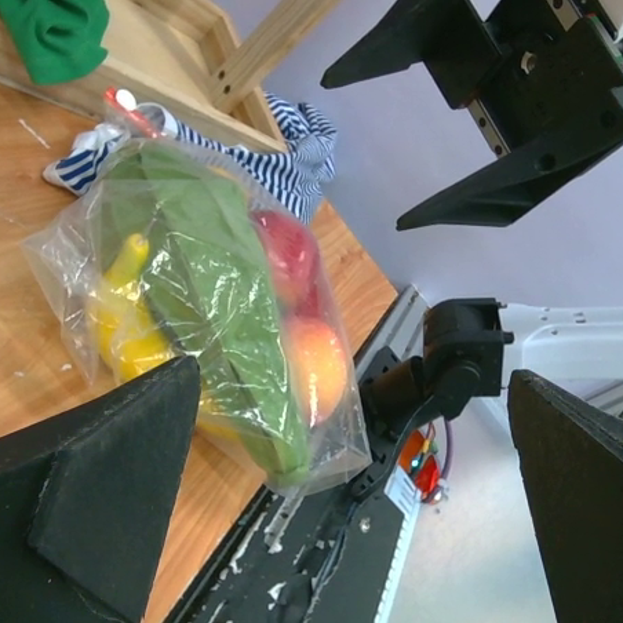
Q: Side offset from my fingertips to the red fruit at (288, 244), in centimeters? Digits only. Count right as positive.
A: -4.9
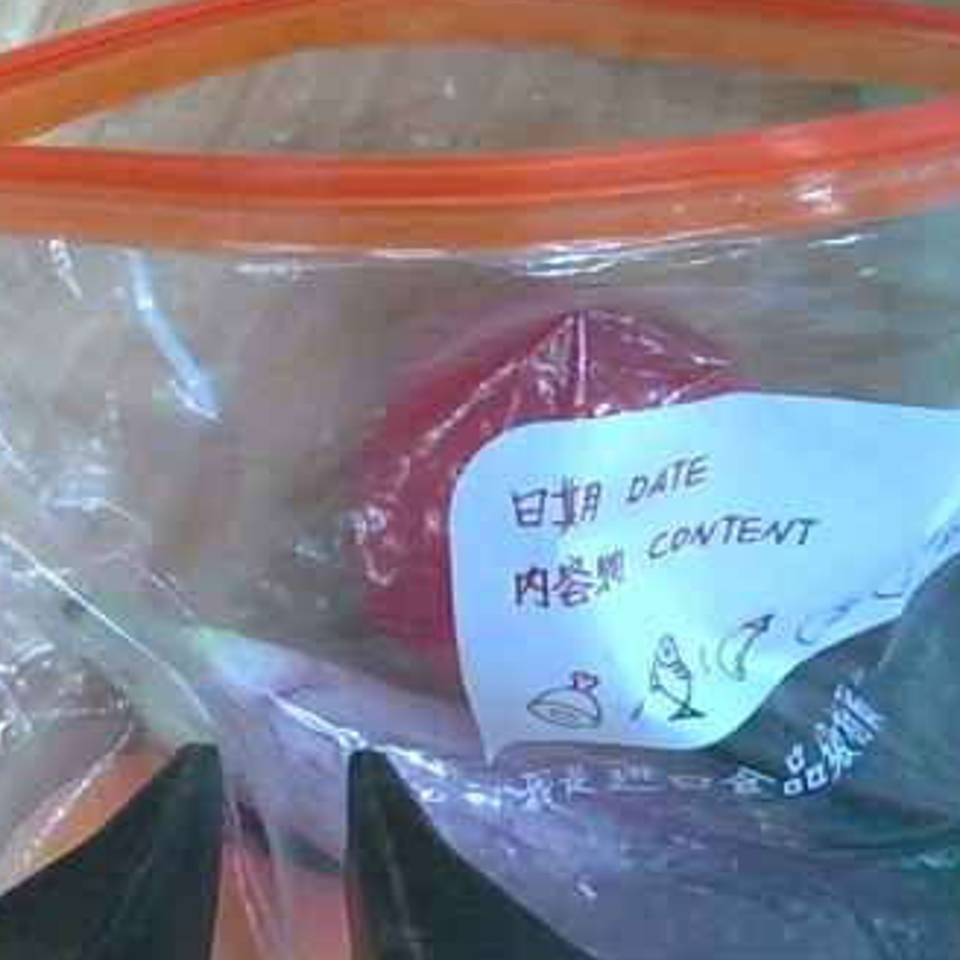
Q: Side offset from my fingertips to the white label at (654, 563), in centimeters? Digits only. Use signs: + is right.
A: +4.9
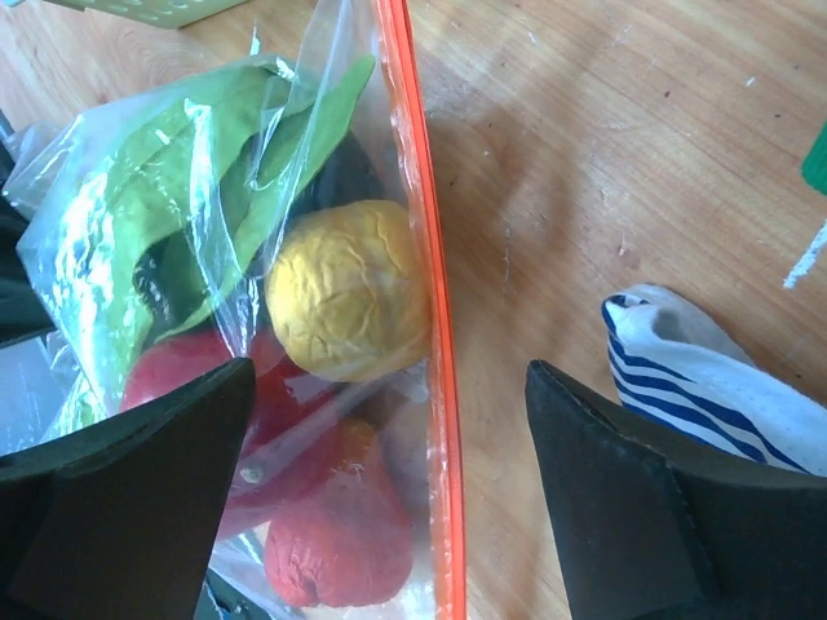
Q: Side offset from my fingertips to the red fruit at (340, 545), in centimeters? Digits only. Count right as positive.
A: -1.7
